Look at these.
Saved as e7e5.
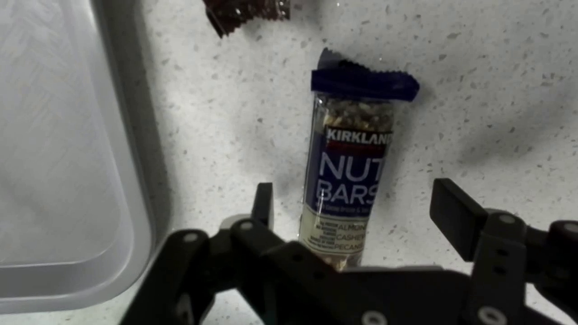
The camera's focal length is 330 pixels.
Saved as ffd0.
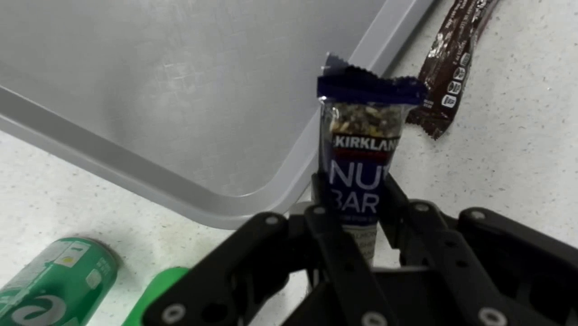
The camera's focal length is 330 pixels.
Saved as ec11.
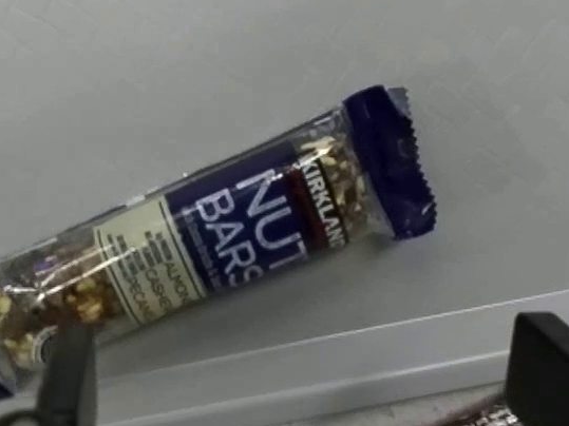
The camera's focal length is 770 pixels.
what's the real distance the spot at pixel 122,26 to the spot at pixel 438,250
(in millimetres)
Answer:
122 millimeters
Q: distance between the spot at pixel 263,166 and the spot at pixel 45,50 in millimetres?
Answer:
71 millimeters
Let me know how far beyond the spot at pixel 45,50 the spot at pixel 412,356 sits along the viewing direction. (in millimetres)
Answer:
41 millimeters
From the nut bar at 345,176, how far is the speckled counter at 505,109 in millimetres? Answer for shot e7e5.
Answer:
88 millimeters
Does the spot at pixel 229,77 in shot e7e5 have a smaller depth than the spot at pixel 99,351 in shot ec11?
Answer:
Yep
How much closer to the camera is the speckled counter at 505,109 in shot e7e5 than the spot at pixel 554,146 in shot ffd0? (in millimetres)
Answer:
88 millimeters
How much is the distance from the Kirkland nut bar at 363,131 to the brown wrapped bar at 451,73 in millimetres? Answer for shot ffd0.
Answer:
101 millimeters
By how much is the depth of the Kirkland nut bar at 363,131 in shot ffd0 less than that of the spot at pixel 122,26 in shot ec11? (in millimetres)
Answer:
84 millimeters
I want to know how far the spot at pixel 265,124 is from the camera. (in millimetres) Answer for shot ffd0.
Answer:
232 millimeters
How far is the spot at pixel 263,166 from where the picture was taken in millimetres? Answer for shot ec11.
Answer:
225 millimeters
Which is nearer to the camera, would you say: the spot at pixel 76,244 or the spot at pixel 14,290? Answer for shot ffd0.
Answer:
The spot at pixel 14,290
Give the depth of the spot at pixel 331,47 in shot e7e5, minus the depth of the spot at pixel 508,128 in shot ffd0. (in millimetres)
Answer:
-99 millimeters
